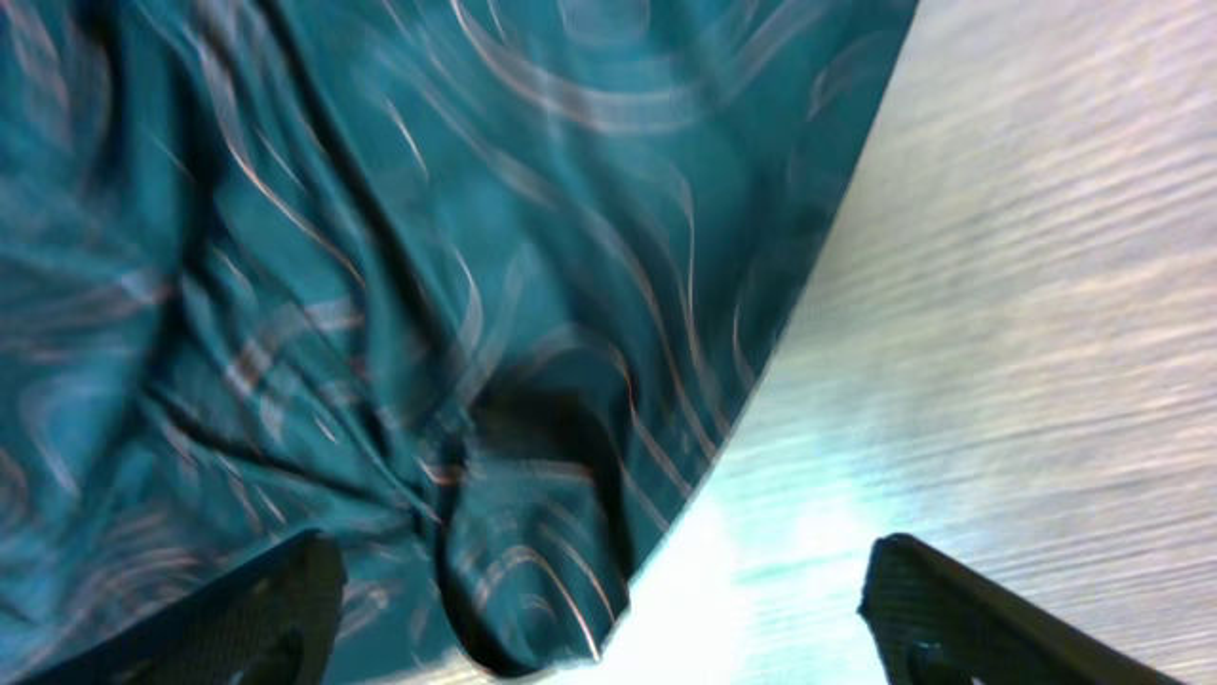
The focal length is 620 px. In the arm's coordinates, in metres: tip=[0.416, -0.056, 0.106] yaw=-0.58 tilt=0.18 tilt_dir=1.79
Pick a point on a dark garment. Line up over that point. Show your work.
Dark garment: at (411, 231)
Spot straight below the gripper: (648, 345)
Gap right in the picture ≈ -0.077 m
Gap up in the picture ≈ 0.036 m
Picture right, in the arm's axes = (cos(yaw), sin(yaw)) = (cos(-0.58), sin(-0.58)) = (0.836, -0.548)
Picture up, in the arm's axes = (-sin(yaw), cos(yaw)) = (0.548, 0.836)
Move = gap right * picture right + gap up * picture up = -0.077 * (0.836, -0.548) + 0.036 * (0.548, 0.836) = (-0.045, 0.072) m
Goal = tip + move = (0.416, -0.056) + (-0.045, 0.072) = (0.371, 0.016) m
Length of the move = sqrt((-0.045)^2 + 0.072^2) = 0.085 m
Lined up already (within 0.02 m)? 0.085 >= 0.02, so no
